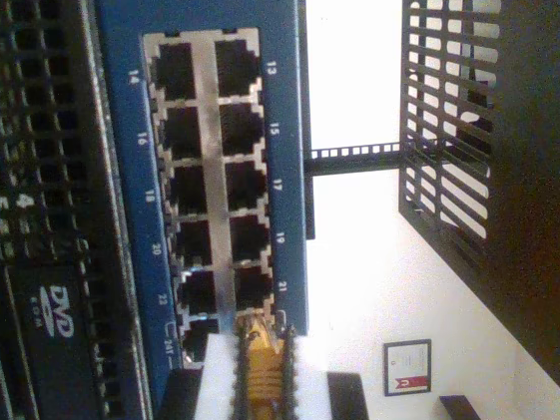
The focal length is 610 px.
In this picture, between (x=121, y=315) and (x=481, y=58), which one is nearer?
(x=121, y=315)

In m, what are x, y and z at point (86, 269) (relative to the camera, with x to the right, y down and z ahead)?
(-0.044, 0.014, 0.139)

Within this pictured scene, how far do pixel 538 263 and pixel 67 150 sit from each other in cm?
28.6

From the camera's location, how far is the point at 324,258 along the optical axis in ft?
10.36

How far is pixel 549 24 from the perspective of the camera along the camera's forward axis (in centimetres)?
30.9

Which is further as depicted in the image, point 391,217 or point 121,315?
point 391,217

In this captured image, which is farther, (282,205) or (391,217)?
(391,217)

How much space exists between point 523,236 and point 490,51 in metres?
0.12

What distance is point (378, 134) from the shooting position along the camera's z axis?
287.0 cm

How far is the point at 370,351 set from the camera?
12.048 feet

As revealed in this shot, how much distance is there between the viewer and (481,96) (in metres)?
0.40

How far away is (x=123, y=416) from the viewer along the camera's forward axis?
153 millimetres

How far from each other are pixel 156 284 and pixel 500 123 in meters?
0.28

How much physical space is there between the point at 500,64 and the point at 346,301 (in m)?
3.15

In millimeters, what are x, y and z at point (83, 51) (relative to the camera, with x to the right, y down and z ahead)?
(-40, -32, 125)

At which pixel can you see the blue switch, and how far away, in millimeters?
(210, 179), 146 millimeters

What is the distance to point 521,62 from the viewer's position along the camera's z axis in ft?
1.12

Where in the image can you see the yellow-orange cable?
[262,418]

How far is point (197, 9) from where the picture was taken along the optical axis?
134 millimetres
